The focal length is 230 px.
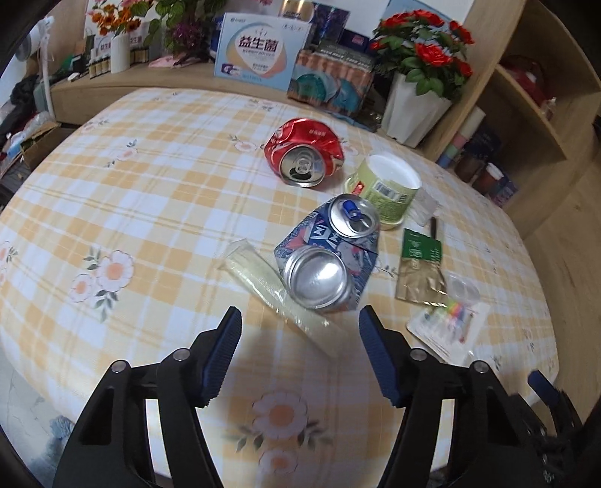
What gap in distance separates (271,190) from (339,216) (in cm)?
8.3

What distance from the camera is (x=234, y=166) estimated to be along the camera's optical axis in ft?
0.85

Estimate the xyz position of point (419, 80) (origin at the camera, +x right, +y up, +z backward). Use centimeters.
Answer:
(26.0, 36.3, -34.8)

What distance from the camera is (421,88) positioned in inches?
14.03

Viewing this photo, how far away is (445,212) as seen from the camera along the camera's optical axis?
1.162 feet

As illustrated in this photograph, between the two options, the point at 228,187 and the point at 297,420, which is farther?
the point at 228,187

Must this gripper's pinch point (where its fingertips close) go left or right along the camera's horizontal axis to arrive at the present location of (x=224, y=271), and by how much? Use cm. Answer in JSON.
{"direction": "left", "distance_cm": 6.1}

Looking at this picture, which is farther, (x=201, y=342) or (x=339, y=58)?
(x=339, y=58)

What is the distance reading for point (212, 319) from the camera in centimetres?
15.7

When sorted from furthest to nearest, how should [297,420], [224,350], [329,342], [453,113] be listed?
1. [453,113]
2. [329,342]
3. [297,420]
4. [224,350]

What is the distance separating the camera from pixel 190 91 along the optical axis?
1.241ft

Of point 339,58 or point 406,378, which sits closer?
point 406,378

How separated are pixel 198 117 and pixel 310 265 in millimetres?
320

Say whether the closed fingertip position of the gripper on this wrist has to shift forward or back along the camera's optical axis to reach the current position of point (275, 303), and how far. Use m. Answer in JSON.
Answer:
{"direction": "forward", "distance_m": 0.046}

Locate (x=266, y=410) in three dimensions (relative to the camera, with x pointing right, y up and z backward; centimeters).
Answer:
(-2.2, -11.1, -12.9)

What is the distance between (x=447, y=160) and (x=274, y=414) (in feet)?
2.38

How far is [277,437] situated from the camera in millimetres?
119

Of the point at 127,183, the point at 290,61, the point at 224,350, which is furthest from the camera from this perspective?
the point at 290,61

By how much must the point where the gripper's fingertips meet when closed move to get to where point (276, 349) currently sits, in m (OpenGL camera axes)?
(-0.016, -0.038, -0.027)

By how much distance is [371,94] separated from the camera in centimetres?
63.9

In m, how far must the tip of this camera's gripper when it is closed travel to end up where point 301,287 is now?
0.05

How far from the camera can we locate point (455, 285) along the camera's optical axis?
0.23 meters

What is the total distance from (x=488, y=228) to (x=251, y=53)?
79.0cm

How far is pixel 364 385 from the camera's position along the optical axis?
0.16m

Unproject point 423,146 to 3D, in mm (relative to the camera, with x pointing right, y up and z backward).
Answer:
(375, 312, -575)

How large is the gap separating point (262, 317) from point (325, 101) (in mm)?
558

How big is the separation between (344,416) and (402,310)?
0.12 meters
